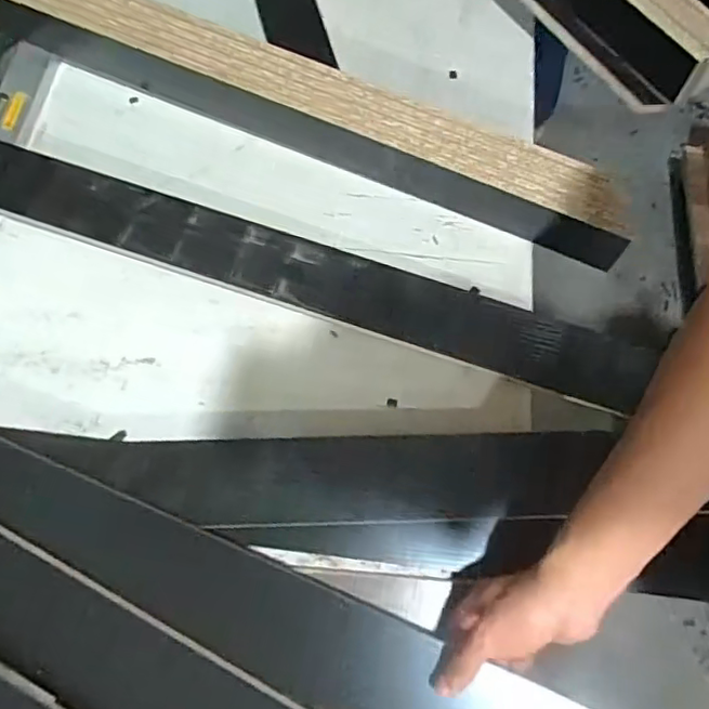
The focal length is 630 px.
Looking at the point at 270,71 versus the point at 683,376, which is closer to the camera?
the point at 683,376

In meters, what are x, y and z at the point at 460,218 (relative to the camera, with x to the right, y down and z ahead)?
(0.135, -0.172, 0.772)

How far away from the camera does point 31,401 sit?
73.6cm

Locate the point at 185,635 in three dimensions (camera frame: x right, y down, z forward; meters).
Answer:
(-0.140, 0.236, 0.590)

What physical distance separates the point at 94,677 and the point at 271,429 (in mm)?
252

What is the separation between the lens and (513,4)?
825 mm

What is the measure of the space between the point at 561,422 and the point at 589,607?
0.798ft

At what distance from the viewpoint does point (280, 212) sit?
78.3 centimetres

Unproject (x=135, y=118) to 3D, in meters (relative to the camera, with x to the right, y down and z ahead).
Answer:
(-0.291, -0.319, 0.851)

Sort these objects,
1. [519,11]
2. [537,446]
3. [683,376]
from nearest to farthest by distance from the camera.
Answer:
[683,376] → [537,446] → [519,11]

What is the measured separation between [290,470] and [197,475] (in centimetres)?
9.6

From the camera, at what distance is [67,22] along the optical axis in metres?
0.77

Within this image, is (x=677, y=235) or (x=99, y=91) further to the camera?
(x=677, y=235)

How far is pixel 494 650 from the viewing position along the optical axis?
508 mm

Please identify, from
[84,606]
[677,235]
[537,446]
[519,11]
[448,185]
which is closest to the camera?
[84,606]

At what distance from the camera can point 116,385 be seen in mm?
740

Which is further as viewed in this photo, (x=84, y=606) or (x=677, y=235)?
(x=677, y=235)

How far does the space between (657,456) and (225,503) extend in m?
0.42

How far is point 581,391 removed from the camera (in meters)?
0.69

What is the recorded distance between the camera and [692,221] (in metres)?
1.51

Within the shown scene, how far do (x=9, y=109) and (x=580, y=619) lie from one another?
33.83 inches

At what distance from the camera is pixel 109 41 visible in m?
0.78

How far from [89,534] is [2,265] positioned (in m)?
0.35
